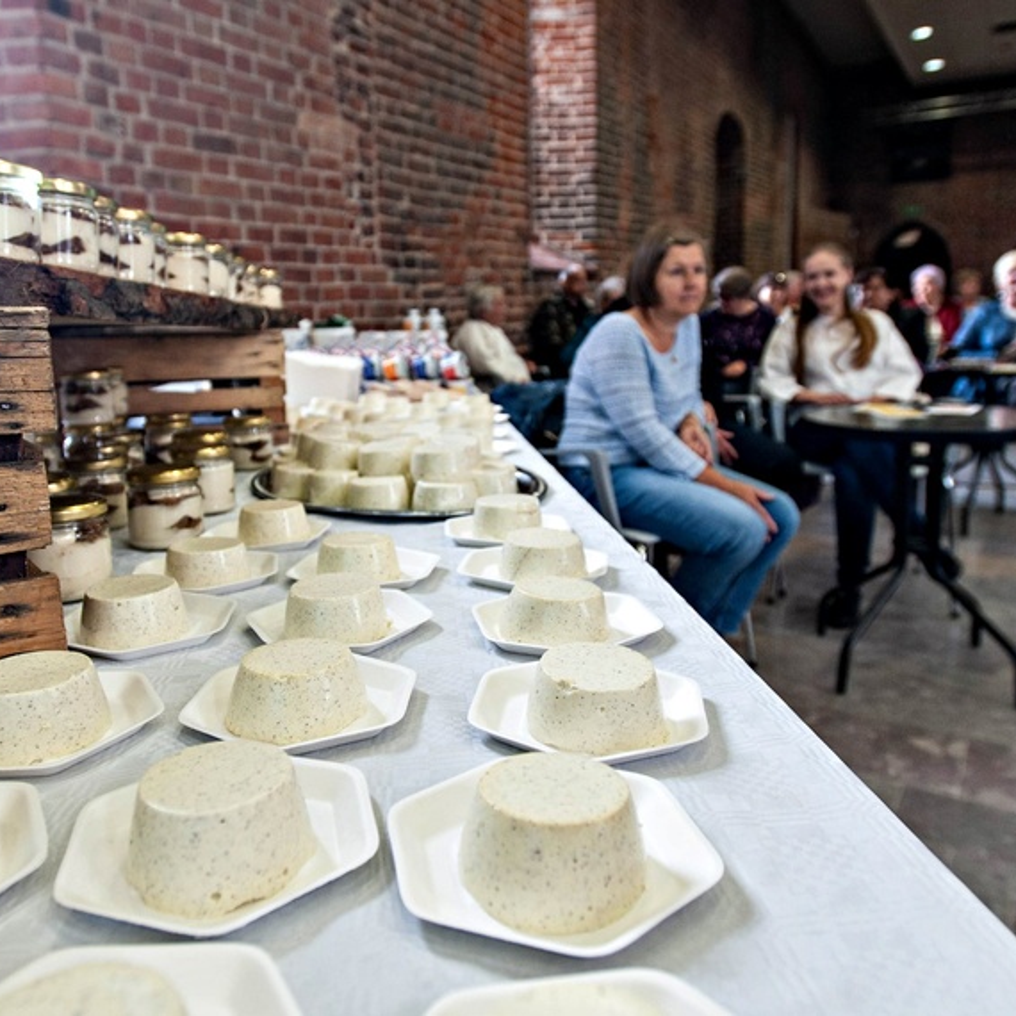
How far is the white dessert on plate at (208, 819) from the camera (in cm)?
61.9
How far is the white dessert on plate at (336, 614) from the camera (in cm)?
104.1
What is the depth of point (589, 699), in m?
0.798
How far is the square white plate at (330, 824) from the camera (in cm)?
65.2
